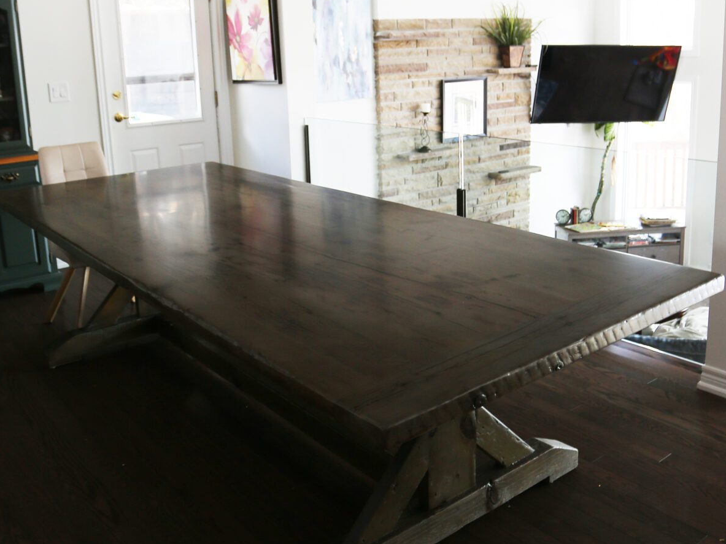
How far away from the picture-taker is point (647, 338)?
3.62 metres

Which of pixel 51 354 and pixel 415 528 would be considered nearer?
pixel 415 528

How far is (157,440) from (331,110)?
2943 millimetres

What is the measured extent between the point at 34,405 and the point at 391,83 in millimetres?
3371

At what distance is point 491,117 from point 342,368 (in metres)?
4.97

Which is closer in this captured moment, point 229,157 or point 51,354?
point 51,354

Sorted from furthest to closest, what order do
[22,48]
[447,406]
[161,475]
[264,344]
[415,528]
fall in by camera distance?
[22,48]
[161,475]
[415,528]
[264,344]
[447,406]

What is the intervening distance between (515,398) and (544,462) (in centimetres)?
59

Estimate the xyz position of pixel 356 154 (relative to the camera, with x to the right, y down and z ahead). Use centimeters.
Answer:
(-4, -80, 501)

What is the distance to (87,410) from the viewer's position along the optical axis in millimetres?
2940

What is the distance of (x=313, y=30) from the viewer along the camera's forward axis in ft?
15.8

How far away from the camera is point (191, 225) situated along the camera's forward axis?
2.74 m

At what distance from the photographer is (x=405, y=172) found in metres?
4.67

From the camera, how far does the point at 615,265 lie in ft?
6.88

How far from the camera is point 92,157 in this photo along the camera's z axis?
13.8 ft

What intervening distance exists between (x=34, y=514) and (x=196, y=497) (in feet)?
1.52

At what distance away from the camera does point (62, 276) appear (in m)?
4.46

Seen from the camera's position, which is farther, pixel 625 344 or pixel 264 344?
pixel 625 344

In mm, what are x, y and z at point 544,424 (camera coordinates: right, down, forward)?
(642, 529, 2706)

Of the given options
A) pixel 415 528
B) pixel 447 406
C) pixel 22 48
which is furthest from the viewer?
pixel 22 48

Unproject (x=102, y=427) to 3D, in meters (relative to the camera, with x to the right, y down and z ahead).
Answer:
(-0.94, 0.55, 2.81)

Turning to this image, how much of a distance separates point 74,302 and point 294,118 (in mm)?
1737

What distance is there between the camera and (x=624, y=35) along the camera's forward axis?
6918 millimetres
